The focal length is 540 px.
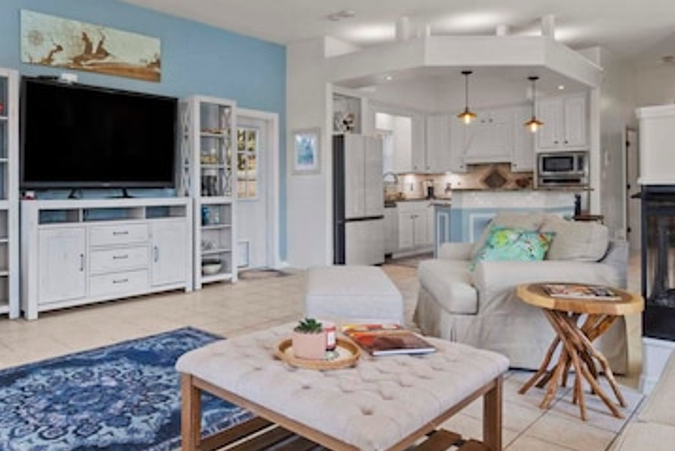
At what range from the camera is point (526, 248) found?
361 cm

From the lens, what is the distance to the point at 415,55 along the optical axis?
18.8 ft

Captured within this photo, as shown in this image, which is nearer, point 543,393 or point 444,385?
point 444,385

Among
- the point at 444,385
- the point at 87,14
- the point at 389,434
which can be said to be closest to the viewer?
the point at 389,434

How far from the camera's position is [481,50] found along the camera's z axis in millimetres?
5724

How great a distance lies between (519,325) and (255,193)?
4.09 m

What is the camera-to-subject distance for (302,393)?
1.70m

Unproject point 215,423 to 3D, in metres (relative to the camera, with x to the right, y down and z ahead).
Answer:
(-0.57, 0.90, 2.49)

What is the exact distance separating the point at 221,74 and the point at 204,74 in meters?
0.25

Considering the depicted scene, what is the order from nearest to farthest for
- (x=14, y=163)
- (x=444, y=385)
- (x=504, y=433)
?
(x=444, y=385) < (x=504, y=433) < (x=14, y=163)

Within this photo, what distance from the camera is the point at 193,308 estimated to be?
459 cm

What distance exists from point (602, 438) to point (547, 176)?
6.13m

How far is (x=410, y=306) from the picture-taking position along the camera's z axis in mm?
4900

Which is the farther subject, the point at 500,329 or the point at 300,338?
the point at 500,329

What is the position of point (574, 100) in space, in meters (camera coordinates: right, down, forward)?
(3.21, -1.75, 7.88)

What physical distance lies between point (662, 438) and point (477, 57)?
481cm

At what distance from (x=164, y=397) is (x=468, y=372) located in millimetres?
1574

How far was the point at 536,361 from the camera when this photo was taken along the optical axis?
11.0 ft

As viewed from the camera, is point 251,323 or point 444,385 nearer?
point 444,385

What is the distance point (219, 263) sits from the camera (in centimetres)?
578

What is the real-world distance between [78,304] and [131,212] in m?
1.04

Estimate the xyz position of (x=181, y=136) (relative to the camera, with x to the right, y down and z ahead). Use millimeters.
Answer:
(-1620, -920, 5356)

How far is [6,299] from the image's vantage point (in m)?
4.19
